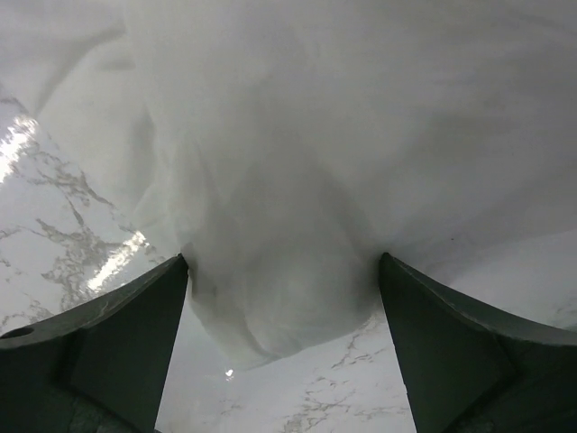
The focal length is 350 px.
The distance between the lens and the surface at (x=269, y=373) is 0.203 metres.
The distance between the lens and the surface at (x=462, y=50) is 0.106 metres.
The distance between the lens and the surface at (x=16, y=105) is 0.125 metres.
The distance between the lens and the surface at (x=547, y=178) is 0.127 metres.
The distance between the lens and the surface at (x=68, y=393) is 0.069 metres.
